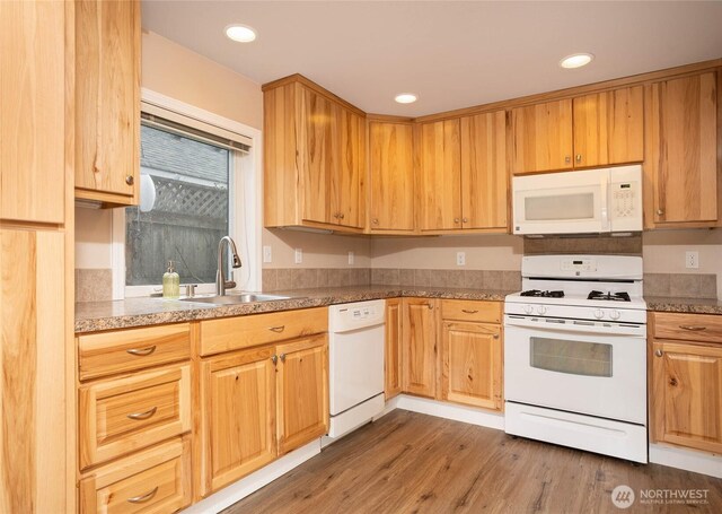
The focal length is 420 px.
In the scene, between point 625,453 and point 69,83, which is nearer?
point 69,83

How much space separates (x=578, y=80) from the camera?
2592 millimetres

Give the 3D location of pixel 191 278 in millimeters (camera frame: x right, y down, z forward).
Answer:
(-987, 125, 2438)

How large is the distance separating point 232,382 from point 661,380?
7.14 ft

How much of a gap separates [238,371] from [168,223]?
100 cm

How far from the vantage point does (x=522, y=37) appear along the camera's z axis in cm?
208

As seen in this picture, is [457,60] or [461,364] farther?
[461,364]

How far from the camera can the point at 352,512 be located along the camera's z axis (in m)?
1.84

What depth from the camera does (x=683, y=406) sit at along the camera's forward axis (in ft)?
7.07

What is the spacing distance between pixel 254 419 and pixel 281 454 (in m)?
0.27

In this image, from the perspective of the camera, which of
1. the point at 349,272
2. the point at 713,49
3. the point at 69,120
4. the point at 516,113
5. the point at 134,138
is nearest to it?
the point at 69,120

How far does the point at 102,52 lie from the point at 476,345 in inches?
98.1

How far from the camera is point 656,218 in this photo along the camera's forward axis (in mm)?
2488

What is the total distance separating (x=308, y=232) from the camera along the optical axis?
10.0 ft

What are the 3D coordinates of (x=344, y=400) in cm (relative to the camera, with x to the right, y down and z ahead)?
(-10, 83, 244)

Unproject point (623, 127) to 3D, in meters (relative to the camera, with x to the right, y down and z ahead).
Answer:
(1.60, -0.79, 2.56)

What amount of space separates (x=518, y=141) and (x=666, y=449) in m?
2.01

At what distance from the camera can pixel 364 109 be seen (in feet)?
10.2

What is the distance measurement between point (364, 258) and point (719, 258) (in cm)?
246

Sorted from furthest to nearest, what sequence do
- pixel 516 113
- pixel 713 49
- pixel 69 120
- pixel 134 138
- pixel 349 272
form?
1. pixel 349 272
2. pixel 516 113
3. pixel 713 49
4. pixel 134 138
5. pixel 69 120

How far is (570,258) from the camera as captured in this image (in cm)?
289

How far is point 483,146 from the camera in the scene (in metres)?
3.01

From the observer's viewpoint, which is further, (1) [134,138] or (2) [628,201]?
(2) [628,201]
